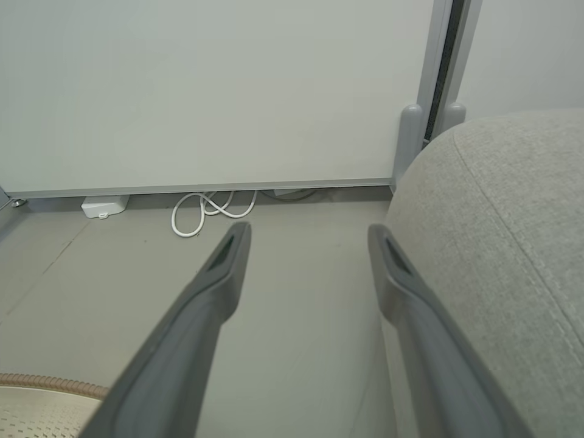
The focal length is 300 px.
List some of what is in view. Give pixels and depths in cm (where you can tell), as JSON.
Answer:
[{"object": "white cable", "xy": [204, 213]}, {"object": "wall panel", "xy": [168, 91], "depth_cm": 55.0}]

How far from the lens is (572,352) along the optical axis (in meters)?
0.11

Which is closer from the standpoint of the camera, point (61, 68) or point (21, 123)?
point (61, 68)

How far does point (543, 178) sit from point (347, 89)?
416mm

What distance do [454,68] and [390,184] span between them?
0.837 feet

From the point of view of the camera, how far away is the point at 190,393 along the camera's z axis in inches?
2.58

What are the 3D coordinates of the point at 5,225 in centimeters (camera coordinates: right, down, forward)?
(-72.3, 1.6, 76.7)

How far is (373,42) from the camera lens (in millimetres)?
474

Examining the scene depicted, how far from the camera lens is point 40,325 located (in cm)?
53.6

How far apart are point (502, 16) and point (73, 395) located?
749mm

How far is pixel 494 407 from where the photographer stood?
4.8 centimetres

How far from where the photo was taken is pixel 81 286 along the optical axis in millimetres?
598

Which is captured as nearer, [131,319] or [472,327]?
[472,327]

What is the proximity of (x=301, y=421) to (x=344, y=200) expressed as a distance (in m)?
0.48

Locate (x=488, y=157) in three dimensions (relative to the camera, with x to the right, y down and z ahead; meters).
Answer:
(0.146, -0.046, 0.209)

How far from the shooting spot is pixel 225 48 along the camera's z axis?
1.627ft

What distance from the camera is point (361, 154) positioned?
61.2cm

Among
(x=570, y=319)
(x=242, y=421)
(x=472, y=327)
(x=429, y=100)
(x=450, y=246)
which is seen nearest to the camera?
(x=570, y=319)
